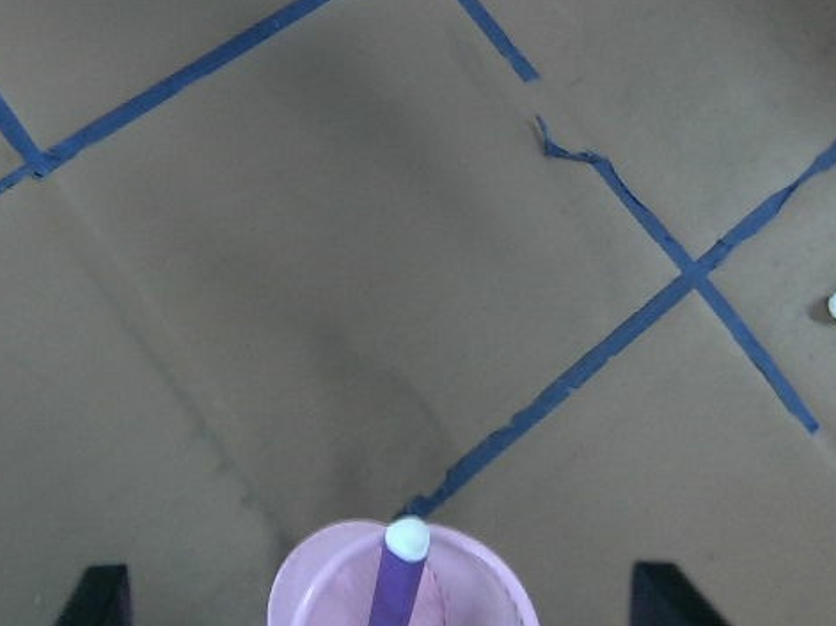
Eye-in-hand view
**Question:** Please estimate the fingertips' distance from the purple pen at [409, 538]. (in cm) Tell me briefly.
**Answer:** Roughly 11.4 cm.

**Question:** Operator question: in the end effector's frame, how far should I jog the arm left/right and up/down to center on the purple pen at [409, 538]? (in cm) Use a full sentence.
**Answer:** Move the gripper 1.7 cm to the right and 4.0 cm down.

